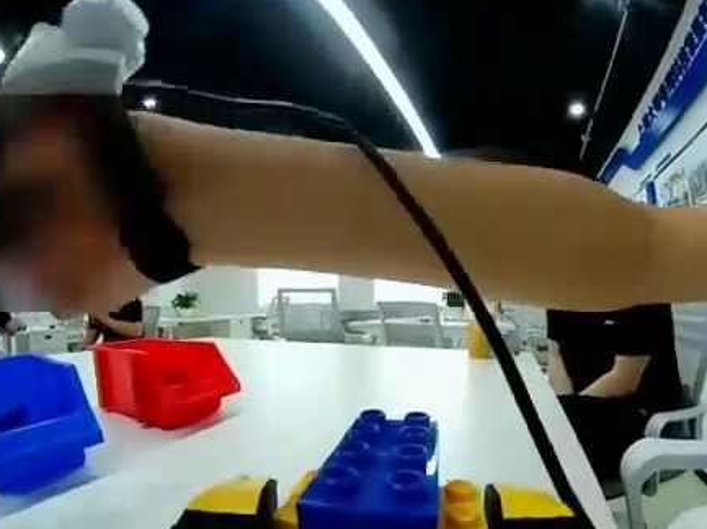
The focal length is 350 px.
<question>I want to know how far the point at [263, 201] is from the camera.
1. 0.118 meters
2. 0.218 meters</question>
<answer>1</answer>
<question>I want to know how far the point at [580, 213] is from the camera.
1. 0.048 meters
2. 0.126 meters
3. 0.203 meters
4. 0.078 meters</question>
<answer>2</answer>
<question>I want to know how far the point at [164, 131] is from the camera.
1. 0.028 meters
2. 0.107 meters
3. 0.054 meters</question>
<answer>2</answer>
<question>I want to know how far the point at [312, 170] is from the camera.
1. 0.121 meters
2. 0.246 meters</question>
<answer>1</answer>
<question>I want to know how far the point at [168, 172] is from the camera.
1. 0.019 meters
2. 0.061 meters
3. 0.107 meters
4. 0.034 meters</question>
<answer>3</answer>
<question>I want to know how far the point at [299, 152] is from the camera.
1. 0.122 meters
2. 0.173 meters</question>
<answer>1</answer>
